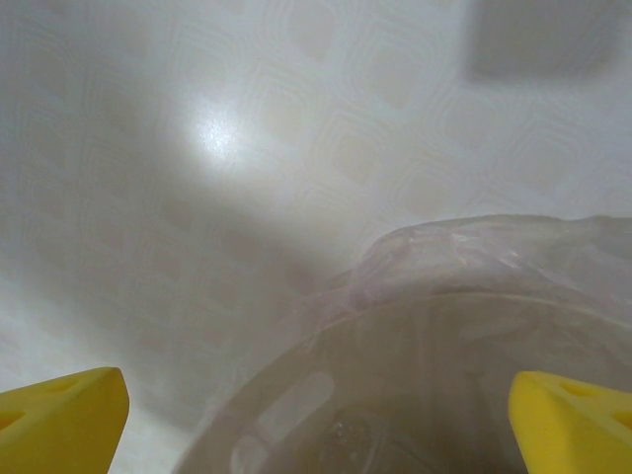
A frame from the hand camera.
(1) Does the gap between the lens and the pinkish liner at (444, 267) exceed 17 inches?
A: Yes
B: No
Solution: B
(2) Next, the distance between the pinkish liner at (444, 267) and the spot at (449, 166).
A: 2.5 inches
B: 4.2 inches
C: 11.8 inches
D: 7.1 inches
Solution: A
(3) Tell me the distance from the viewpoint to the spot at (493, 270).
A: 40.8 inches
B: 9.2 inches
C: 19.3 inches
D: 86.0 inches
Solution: B
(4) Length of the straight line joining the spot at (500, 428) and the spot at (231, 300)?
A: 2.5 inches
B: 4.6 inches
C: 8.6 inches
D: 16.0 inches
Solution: C
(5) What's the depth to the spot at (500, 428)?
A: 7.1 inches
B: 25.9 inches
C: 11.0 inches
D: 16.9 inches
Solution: C
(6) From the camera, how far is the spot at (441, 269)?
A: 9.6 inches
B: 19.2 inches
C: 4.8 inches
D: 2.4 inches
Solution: A
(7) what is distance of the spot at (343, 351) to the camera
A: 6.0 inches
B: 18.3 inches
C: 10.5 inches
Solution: C
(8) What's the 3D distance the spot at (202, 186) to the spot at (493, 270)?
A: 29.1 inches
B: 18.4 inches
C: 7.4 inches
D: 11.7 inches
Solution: C
